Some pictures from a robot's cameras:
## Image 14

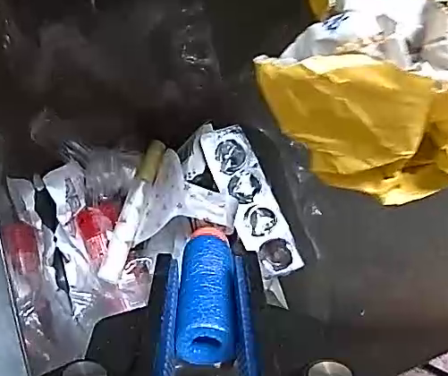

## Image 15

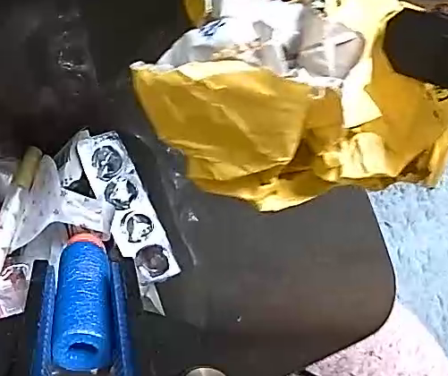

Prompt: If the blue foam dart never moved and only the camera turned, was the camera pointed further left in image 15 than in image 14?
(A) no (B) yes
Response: A

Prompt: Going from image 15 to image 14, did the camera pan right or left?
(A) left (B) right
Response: A

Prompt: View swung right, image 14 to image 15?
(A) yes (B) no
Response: A

